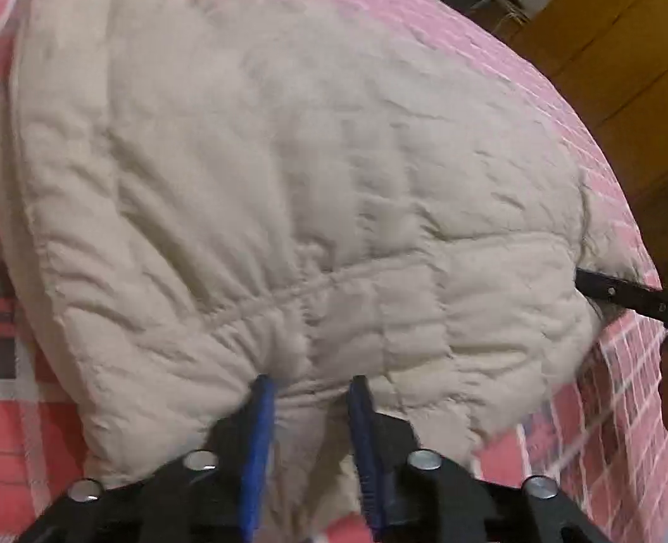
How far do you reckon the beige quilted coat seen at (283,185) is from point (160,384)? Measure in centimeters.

7.5 centimetres

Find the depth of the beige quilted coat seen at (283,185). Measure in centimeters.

13.0 centimetres

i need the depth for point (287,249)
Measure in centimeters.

12.6 centimetres

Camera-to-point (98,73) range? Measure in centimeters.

10.8 centimetres

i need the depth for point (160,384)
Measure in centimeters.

9.3 centimetres

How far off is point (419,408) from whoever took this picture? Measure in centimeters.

13.5 centimetres

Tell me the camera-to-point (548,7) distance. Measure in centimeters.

147.4 centimetres

